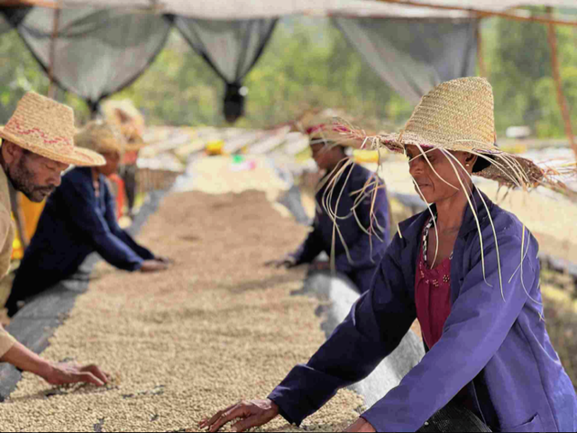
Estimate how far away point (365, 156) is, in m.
5.61
